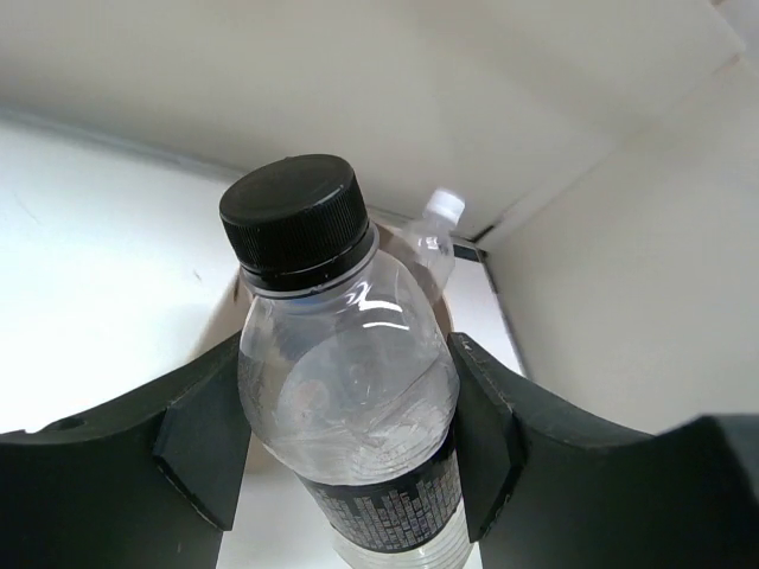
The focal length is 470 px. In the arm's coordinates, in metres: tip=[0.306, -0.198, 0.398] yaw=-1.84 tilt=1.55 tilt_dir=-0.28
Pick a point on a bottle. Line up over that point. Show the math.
Bottle: at (349, 379)
Where the gripper would land: (118, 534)
Error right in the image ≈ -0.016 m (measured in the arm's xy plane; from this camera angle, the point appears right of the landing spot)
Error up in the image ≈ -0.029 m (measured in the arm's xy plane; from this camera angle, the point appears above the landing spot)
Image right, in the arm's axes = (cos(yaw), sin(yaw)) = (cos(-1.84), sin(-1.84)) = (-0.266, -0.964)
Image up, in the arm's axes = (-sin(yaw), cos(yaw)) = (0.964, -0.266)
Move = error right · image right + error up · image up = -0.016 · (-0.266, -0.964) + (-0.029) · (0.964, -0.266) = (-0.024, 0.023) m
Target = tip + move = (0.306, -0.198) + (-0.024, 0.023) = (0.282, -0.175) m
Distance to move = √((-0.024)² + 0.023²) = 0.033 m
Lined up before the move (within 0.02 m)? 0.033 ≥ 0.02, so no
